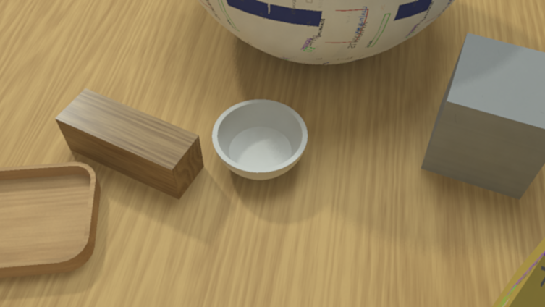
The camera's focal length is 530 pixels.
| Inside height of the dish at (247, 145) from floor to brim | 14 millimeters |
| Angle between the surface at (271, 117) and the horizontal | 65° |
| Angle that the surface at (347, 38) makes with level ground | 70° |
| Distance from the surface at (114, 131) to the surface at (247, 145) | 72 millimeters |
